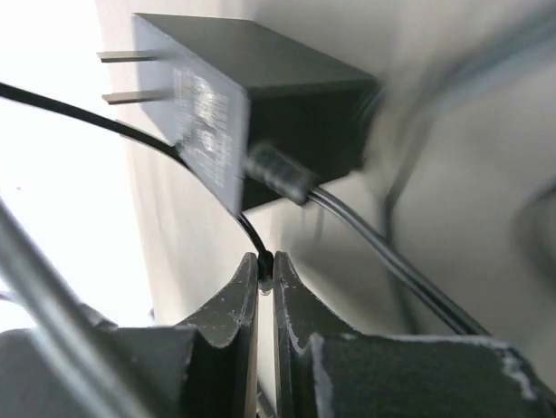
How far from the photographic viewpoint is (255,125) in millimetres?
80

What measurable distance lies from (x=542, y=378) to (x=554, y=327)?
13 mm

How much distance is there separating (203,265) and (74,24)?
1.077 ft

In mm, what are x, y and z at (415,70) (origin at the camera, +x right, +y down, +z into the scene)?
(32, -32, 82)

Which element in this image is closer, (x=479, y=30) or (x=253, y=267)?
(x=479, y=30)

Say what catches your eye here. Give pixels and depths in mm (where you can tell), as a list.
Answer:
- small plug (266, 261): 131 mm
- thin black cord (395, 263)

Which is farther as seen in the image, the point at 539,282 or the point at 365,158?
the point at 365,158

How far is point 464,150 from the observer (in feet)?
0.253

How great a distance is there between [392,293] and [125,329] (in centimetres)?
8.8

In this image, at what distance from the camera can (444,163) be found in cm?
8.2

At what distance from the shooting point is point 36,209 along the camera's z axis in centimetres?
44.4

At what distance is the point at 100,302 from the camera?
549mm

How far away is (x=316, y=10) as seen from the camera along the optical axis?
0.102m

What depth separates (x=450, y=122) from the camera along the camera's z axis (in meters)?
0.078

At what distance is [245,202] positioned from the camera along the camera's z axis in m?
0.093

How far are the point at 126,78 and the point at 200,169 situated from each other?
0.260 m

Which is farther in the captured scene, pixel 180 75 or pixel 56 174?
pixel 56 174

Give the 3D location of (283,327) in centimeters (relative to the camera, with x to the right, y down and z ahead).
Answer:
(0.1, 2.5, 7.6)
